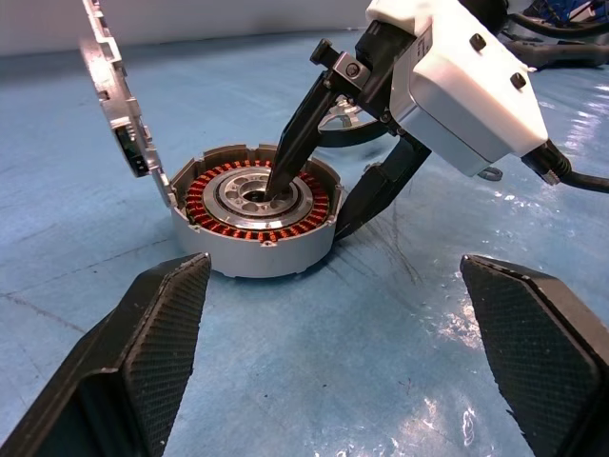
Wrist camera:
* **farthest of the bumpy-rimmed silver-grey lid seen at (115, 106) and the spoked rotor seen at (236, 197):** spoked rotor
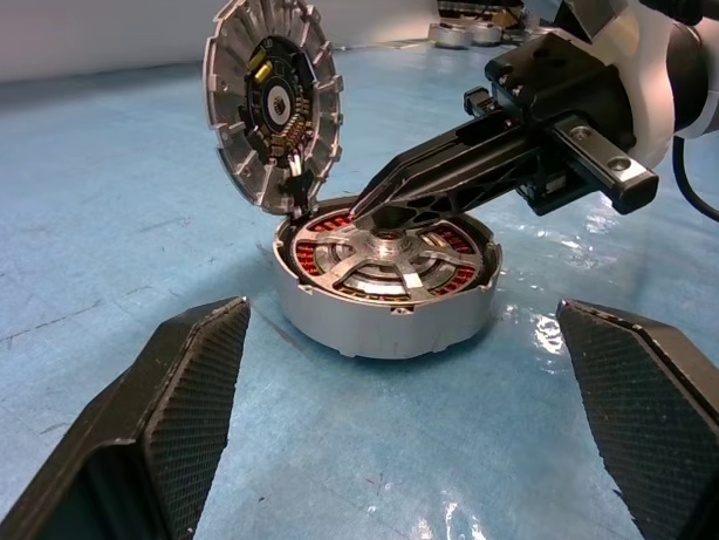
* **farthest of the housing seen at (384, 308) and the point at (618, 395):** housing seen at (384, 308)
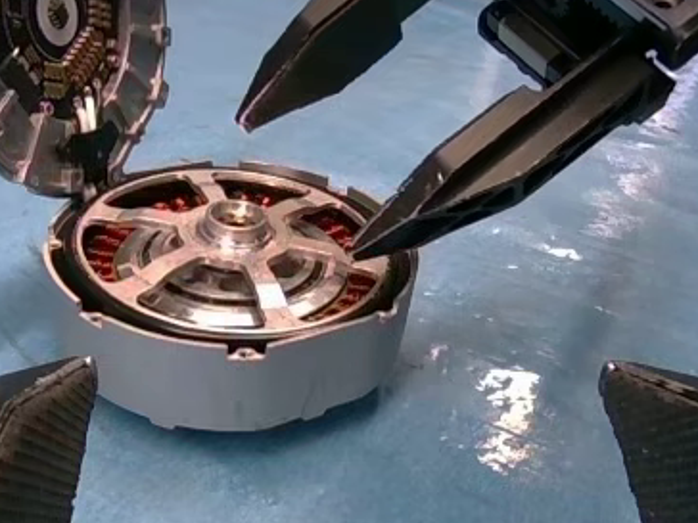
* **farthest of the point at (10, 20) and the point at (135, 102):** point at (135, 102)
